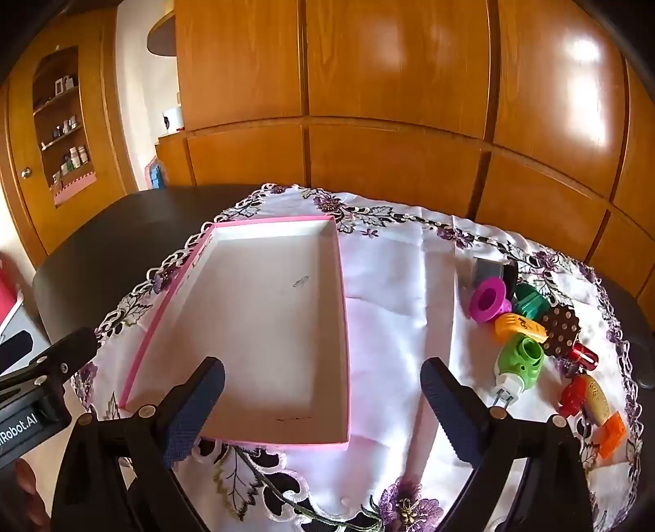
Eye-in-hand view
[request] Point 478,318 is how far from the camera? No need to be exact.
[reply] 9 in
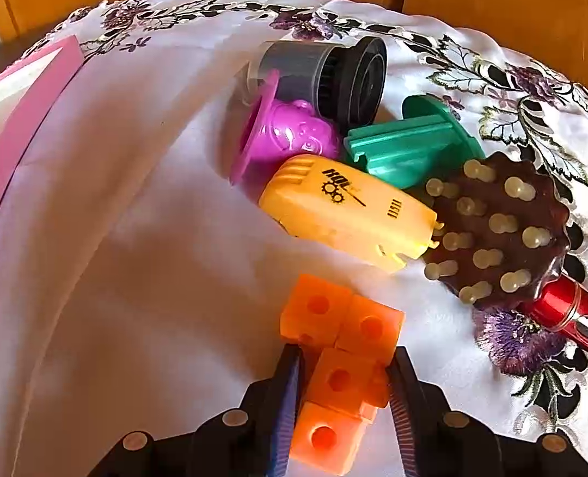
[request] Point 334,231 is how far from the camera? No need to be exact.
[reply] 5 in
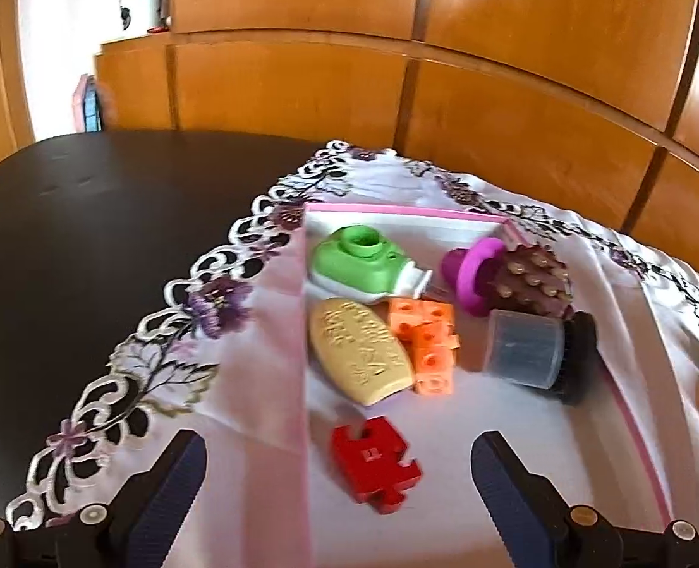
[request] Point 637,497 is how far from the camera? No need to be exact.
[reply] 6 in
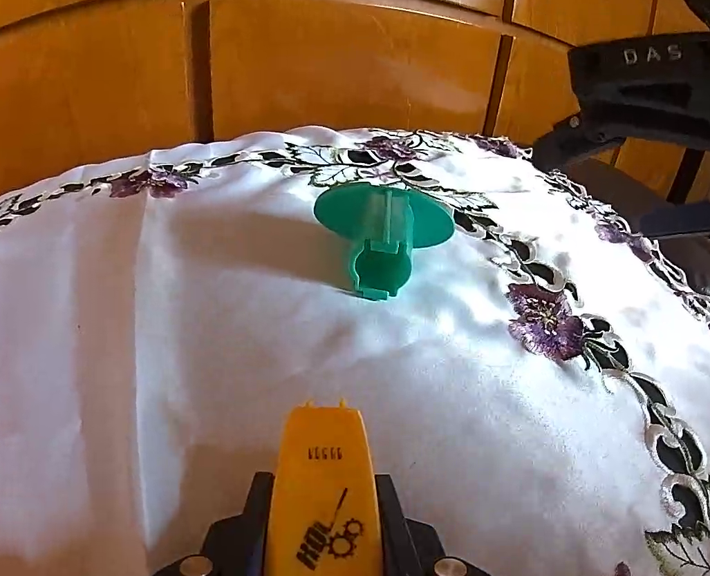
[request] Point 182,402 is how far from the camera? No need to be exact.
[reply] 5 in
